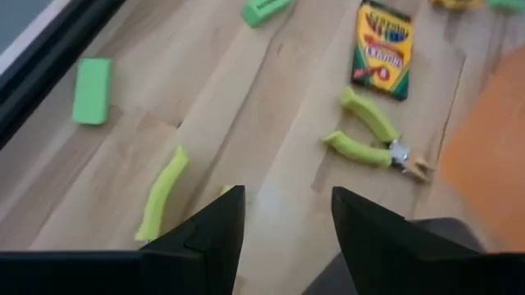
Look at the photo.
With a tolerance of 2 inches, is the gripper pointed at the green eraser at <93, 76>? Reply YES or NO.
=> NO
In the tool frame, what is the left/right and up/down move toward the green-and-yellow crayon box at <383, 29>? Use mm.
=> right: 124 millimeters; up: 82 millimeters
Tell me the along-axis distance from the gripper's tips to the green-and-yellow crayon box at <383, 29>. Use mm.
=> 232 millimeters
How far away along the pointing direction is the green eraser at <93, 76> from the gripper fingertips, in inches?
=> 4.5 inches
